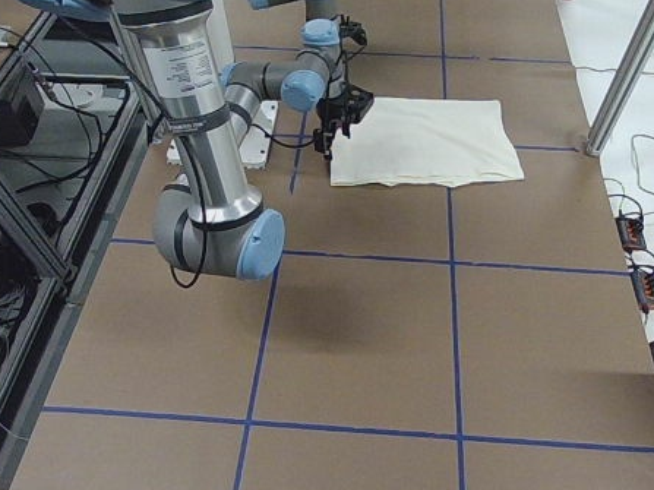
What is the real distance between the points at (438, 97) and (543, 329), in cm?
78.3
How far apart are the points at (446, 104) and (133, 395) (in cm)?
110.8
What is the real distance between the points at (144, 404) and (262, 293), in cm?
32.7
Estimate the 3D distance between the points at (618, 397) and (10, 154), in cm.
261.8
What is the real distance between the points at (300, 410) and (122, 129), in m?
2.055
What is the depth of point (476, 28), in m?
1.787
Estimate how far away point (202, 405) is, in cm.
104.0
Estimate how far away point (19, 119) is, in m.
2.470
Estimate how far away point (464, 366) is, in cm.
108.6
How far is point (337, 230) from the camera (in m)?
1.290
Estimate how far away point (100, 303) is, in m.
1.165
